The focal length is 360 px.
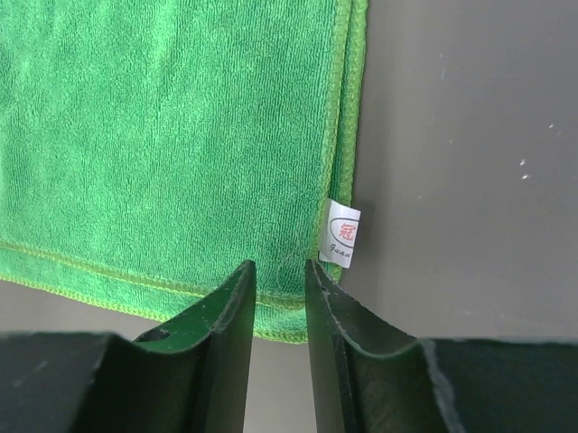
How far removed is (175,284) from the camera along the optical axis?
0.579 feet

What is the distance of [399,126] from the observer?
13.9cm

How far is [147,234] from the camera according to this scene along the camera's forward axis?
0.177 m

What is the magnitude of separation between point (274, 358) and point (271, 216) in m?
0.070

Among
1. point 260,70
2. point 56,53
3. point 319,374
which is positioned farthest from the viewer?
point 56,53

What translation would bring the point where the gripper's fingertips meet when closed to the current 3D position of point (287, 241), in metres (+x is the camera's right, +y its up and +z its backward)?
(0.003, 0.011, -0.007)

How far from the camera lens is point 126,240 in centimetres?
18.2

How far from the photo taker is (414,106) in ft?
0.448

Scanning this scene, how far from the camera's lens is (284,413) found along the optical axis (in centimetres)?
17.4

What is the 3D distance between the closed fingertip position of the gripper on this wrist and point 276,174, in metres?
0.040

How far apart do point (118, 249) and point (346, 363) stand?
6.38 inches

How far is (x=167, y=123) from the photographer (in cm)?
16.7

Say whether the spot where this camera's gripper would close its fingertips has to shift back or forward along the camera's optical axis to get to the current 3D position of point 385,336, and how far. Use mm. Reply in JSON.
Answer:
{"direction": "back", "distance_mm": 76}

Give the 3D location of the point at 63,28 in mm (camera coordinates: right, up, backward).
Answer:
(-114, 97, -177)

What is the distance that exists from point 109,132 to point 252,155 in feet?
0.259

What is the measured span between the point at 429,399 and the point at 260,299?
136 millimetres

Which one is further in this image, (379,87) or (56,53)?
(56,53)

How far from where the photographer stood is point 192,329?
0.252 ft

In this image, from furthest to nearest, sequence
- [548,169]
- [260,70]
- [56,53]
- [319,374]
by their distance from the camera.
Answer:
1. [56,53]
2. [260,70]
3. [548,169]
4. [319,374]

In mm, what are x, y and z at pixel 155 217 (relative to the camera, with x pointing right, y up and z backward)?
(-66, 1, -175)

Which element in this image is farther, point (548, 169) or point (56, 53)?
point (56, 53)

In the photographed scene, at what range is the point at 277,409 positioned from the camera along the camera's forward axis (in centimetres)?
17.5

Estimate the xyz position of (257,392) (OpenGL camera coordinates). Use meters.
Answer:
(-0.016, -0.087, -0.177)

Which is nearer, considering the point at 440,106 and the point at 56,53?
the point at 440,106

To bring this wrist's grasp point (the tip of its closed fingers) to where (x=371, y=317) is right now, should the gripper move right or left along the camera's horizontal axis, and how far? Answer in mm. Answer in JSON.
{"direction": "right", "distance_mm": 24}

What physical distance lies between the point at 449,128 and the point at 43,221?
21.3 cm

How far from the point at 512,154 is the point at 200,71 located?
133mm
